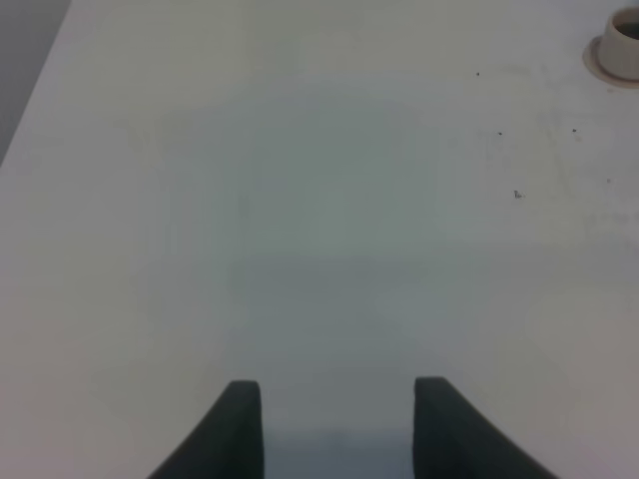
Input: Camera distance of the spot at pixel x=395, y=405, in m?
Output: 0.319 meters.
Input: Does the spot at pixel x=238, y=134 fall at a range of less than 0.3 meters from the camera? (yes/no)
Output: No.
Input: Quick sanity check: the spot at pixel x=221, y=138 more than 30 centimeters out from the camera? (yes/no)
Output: Yes.
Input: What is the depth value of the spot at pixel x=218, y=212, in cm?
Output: 39.7 centimeters.
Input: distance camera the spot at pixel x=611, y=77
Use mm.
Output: 449 millimeters.
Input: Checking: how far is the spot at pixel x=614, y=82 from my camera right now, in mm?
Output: 445 millimeters.
